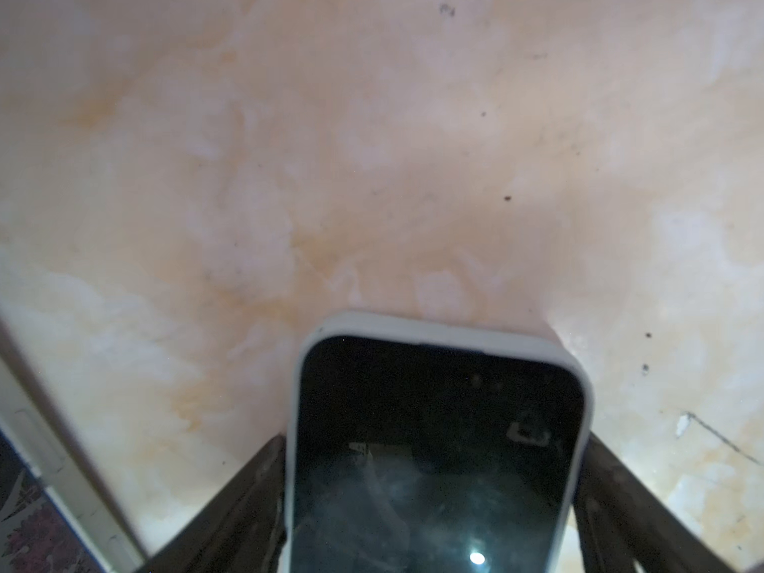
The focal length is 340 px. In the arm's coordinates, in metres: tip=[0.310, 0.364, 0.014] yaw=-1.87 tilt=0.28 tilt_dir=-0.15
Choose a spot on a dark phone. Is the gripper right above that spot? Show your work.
Dark phone: pixel (408, 492)
Going straight down, the gripper lands at: (425, 449)
Error right in the image ≈ -0.003 m
Error up in the image ≈ 0.001 m
Image right, in the arm's axes = (cos(yaw), sin(yaw)) = (cos(-1.87), sin(-1.87)) = (-0.295, -0.956)
Image up, in the arm's axes = (-sin(yaw), cos(yaw)) = (0.956, -0.295)
Move = error right × image right + error up × image up = -0.003 × (-0.295, -0.956) + 0.001 × (0.956, -0.295) = (0.002, 0.003) m
Goal = tip + move = (0.310, 0.364) + (0.002, 0.003) = (0.312, 0.367) m
Length of the move = √(0.002² + 0.003²) = 0.004 m
Lined up (within 0.02 m)? 0.004 < 0.02, so yes
